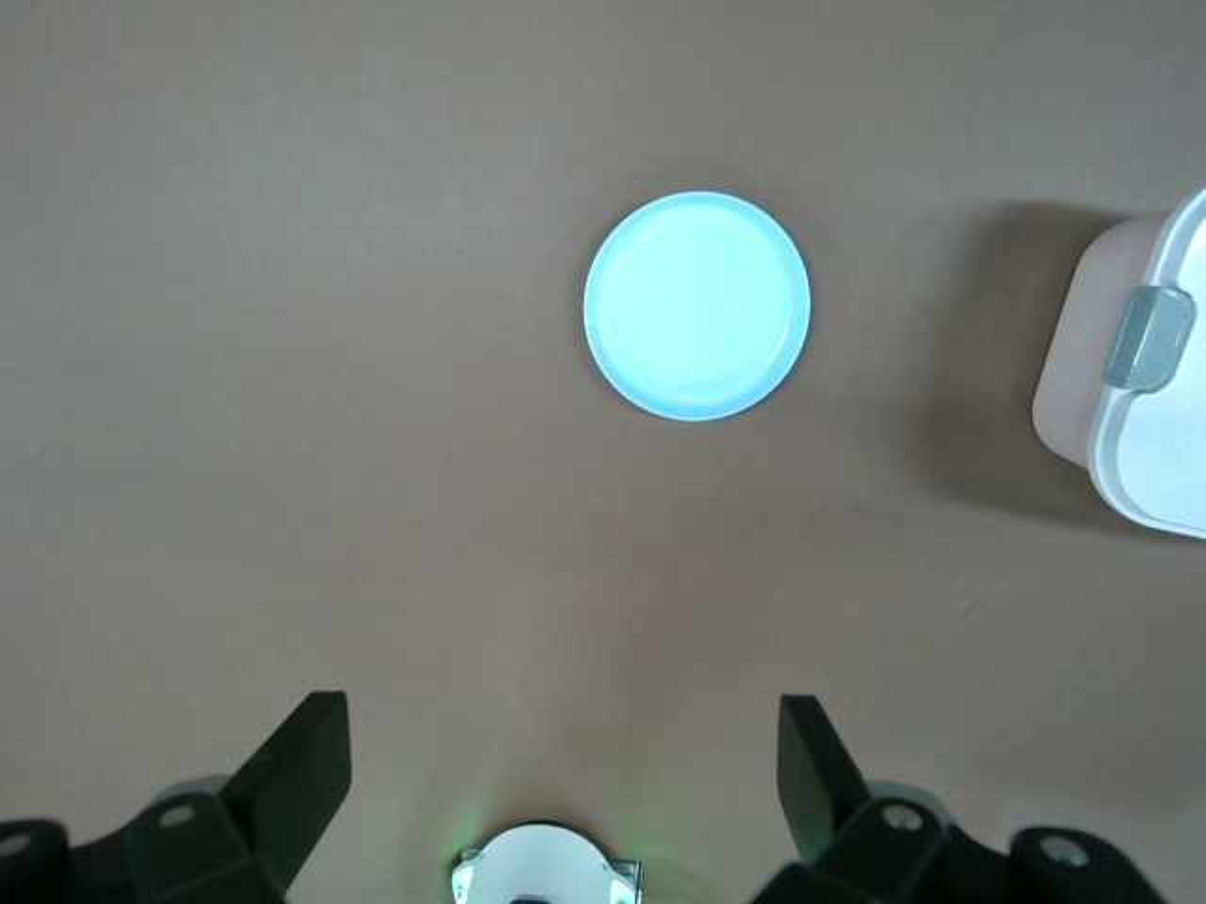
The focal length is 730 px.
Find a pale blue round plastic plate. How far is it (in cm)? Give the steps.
Position in the image: (698, 306)
Edge pixels: (697, 193), (697, 419)
Span in pixels = 419 - 193 = 226 px
True span ≈ 18.3 cm
Distance = focal length × true span / span in pixels = 730 × 18.3 / 226 = 59.1 cm
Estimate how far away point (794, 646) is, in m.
0.684
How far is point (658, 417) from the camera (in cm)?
63.9
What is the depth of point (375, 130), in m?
0.594
